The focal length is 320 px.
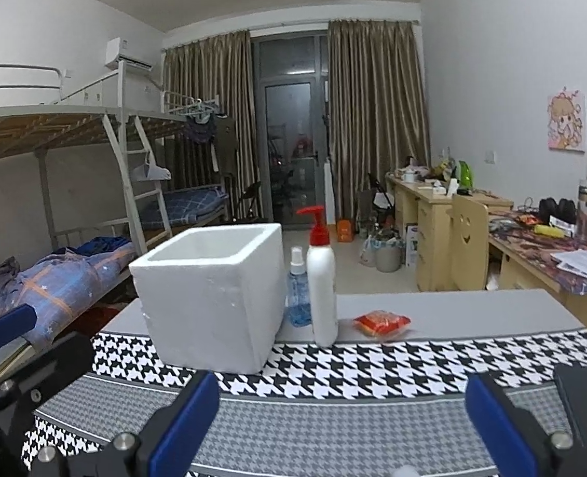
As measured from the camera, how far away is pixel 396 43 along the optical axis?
328.8 cm

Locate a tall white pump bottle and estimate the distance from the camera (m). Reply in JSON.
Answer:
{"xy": [322, 285], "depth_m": 0.418}

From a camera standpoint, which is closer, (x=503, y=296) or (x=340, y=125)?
(x=503, y=296)

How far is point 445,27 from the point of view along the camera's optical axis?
7.995 feet

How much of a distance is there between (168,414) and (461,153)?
3.000 metres

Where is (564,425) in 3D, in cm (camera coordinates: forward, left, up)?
(20.8, -29.7, -19.9)

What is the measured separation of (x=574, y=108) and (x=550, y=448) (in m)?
1.637

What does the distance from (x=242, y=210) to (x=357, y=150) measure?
1.543 meters

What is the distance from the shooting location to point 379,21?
324.5 centimetres

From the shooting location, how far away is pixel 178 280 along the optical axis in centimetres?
37.4

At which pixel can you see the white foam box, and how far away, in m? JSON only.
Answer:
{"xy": [210, 295], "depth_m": 0.369}

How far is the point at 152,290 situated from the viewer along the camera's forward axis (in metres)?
0.389

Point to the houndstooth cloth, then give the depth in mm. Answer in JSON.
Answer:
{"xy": [341, 430], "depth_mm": 287}

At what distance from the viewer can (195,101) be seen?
307.6 cm

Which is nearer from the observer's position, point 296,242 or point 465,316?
point 465,316

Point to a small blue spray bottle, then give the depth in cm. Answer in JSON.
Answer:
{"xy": [297, 295], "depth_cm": 50.0}

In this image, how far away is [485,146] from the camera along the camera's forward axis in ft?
6.618

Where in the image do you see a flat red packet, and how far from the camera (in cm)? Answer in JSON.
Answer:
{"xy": [381, 322], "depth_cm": 45.1}

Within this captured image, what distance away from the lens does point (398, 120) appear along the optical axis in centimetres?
354.5

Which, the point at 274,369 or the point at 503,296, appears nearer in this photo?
the point at 274,369

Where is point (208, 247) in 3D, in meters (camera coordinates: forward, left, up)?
(0.533, 0.146, -0.012)

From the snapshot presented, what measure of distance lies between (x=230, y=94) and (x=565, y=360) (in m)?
4.137
